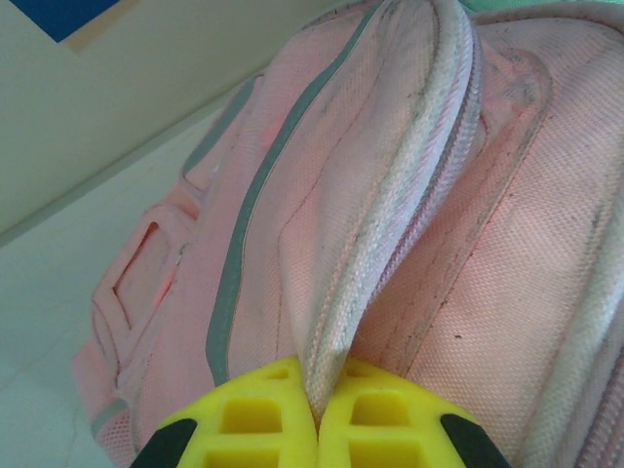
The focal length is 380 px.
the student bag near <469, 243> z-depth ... 92 mm.
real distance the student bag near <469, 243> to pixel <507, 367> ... 29 mm.
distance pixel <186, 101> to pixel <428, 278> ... 445 mm.
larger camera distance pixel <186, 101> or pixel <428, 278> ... Pixel <186, 101>.
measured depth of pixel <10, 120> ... 394 mm.
